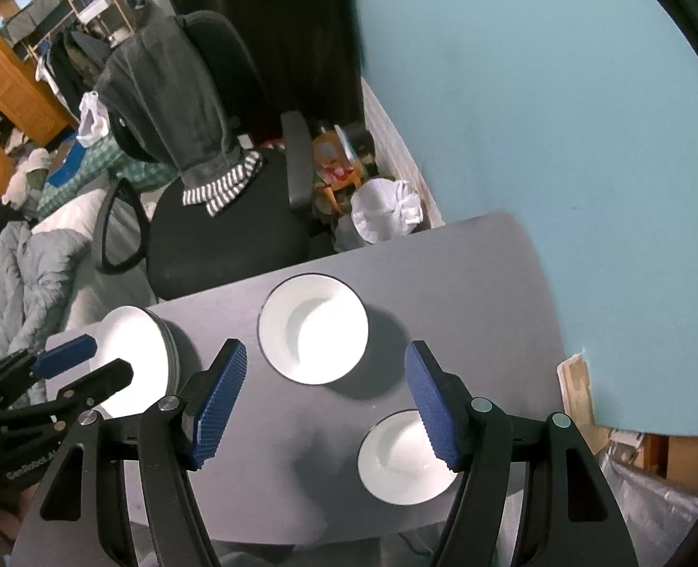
Q: From the camera's point of view, how much farther is the point at column 166, row 213 than the point at column 370, row 380?
A. 705 millimetres
B. 995 millimetres
C. 499 millimetres
D. 354 millimetres
A: D. 354 millimetres
Q: How far is the point at column 252, row 383 away from the point at column 564, row 162?
A. 700 millimetres
B. 437 millimetres
A: B. 437 millimetres
Q: Estimate the true distance between the point at column 517, row 259 and the point at column 447, row 144.
A. 272 millimetres
B. 530 millimetres
A: A. 272 millimetres
Q: Range to the point at column 447, row 144?
A. 975 millimetres
B. 123 millimetres
C. 490 millimetres
D. 246 millimetres
A: C. 490 millimetres
